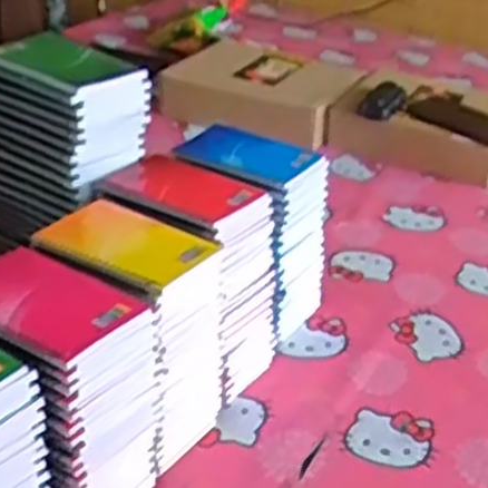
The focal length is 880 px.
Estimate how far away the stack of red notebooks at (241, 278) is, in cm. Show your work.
Opposite edges: (143, 158), (268, 369)
Actual size ≈ 23.3 cm
Size in pixels = sqrt((268 - 143)^2 + (369 - 158)^2) = 245 px
Distance = focal length * actual size / size in pixels = 880 * 23.3 / 245 = 83.7 cm
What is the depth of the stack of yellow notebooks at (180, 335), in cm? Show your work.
Opposite edges: (89, 203), (214, 425)
Actual size ≈ 21.9 cm
Size in pixels = sqrt((214 - 89)^2 + (425 - 203)^2) = 255 px
Distance = focal length * actual size / size in pixels = 880 * 21.9 / 255 = 75.6 cm
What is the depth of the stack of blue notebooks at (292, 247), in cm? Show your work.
Opposite edges: (205, 129), (311, 317)
Actual size ≈ 22.9 cm
Size in pixels = sqrt((311 - 205)^2 + (317 - 129)^2) = 216 px
Distance = focal length * actual size / size in pixels = 880 * 22.9 / 216 = 93.3 cm
